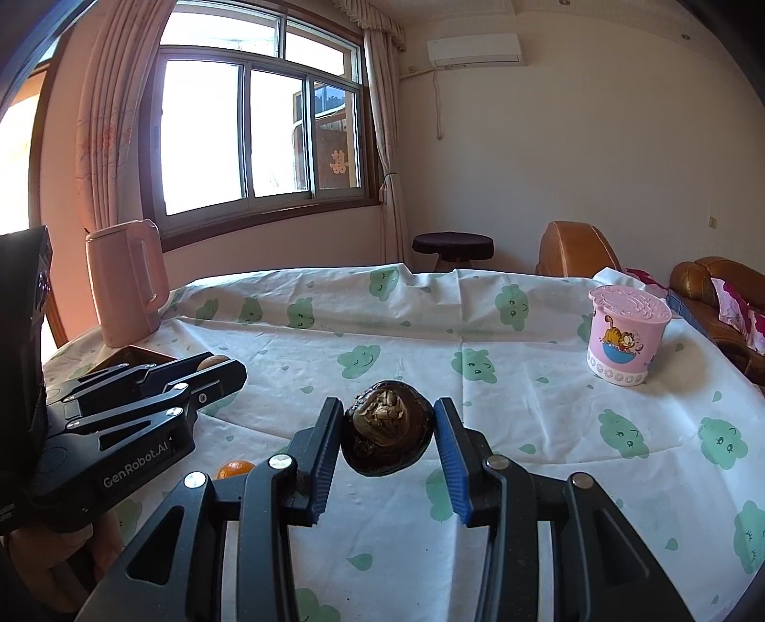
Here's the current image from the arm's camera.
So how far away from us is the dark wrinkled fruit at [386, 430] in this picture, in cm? 10.2
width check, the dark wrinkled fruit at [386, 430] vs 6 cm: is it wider Nope.
